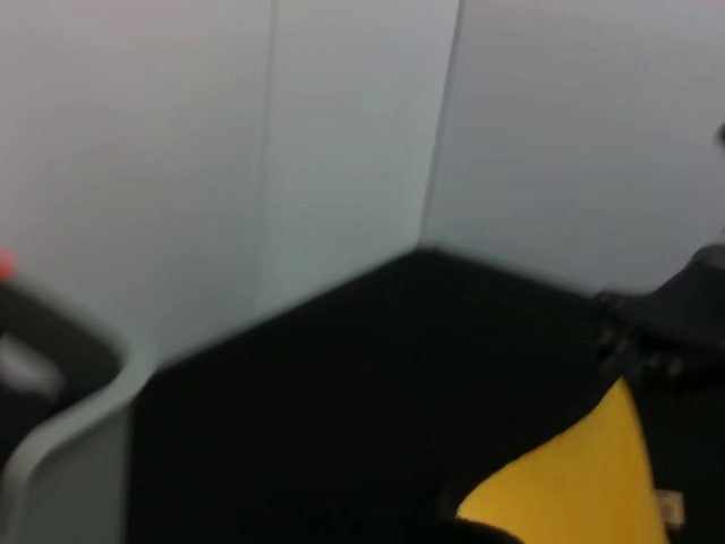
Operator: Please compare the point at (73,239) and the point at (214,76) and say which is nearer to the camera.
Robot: the point at (73,239)
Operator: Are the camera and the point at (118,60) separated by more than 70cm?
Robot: no
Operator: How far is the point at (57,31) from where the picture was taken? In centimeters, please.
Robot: 44.7cm
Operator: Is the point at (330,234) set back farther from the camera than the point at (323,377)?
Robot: yes
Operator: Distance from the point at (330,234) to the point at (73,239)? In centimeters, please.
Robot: 33.9cm
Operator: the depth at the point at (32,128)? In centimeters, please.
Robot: 45.0cm
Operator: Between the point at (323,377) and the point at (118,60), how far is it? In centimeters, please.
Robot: 30.5cm
